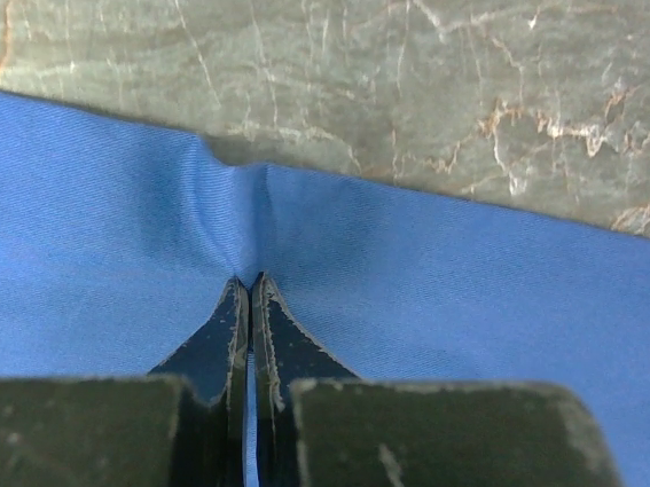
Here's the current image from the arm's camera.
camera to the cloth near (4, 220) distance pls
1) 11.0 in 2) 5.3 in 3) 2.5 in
2)
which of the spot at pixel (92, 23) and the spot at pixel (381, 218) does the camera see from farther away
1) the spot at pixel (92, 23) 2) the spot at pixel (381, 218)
2)
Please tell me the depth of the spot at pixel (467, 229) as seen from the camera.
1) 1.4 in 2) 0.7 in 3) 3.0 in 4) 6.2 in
4)
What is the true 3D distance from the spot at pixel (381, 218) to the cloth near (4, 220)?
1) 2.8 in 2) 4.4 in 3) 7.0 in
2)
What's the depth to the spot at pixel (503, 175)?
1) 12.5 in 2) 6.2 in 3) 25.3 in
2)
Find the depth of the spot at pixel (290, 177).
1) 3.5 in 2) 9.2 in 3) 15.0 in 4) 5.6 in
4)
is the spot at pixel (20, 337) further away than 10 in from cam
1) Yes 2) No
2)
